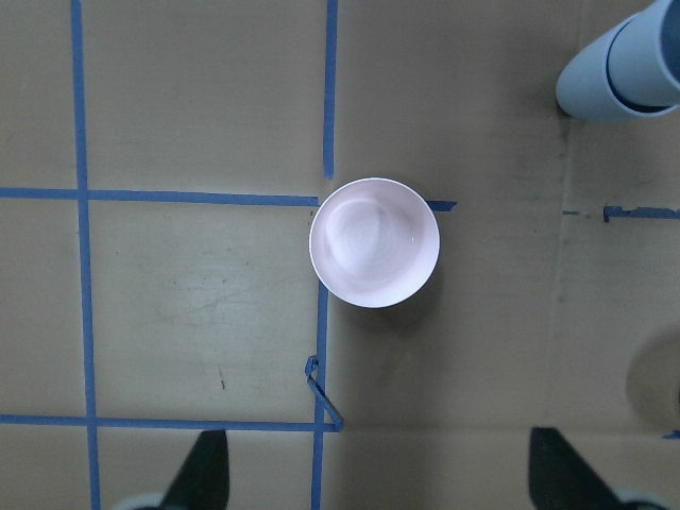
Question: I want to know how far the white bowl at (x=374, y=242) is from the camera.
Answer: 491 millimeters

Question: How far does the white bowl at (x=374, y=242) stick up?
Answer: 42 millimeters

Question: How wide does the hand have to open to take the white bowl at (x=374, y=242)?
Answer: 119 millimeters

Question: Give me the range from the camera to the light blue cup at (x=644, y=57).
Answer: 332 millimeters

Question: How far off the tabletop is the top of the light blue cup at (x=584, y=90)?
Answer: 106 millimeters

